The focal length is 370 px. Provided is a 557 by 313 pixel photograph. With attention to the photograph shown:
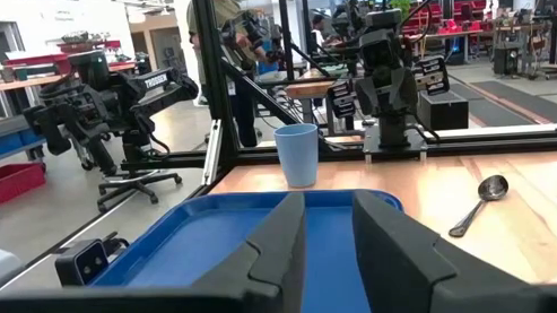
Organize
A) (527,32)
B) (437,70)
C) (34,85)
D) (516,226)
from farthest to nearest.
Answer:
1. (527,32)
2. (34,85)
3. (437,70)
4. (516,226)

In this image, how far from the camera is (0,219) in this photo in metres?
2.88

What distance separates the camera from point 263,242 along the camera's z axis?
0.238 feet

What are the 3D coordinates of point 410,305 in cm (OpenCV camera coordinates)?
(2.5, 2.9, 6.9)

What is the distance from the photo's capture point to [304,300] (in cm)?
36.5

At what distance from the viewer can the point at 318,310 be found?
0.34 meters

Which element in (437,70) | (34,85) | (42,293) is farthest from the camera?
(34,85)

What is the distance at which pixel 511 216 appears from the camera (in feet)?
1.50

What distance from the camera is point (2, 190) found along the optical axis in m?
3.26

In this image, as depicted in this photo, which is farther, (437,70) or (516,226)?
(437,70)

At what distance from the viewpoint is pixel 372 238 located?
0.09m

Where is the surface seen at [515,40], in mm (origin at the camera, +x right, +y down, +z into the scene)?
(3228, -1582, 4716)

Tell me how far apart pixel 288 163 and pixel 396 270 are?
57.2cm

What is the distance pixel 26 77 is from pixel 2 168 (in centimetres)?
88.4

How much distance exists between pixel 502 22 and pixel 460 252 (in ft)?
19.32

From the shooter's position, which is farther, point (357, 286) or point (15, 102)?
point (15, 102)

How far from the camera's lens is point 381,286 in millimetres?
85

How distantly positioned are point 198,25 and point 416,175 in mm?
511

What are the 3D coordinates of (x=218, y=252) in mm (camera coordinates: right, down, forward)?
(-77, 126, 489)

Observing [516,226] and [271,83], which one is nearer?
[516,226]

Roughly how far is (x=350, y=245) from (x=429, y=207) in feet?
0.49

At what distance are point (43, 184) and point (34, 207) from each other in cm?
61.9

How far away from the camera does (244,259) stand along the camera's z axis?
6.6 centimetres
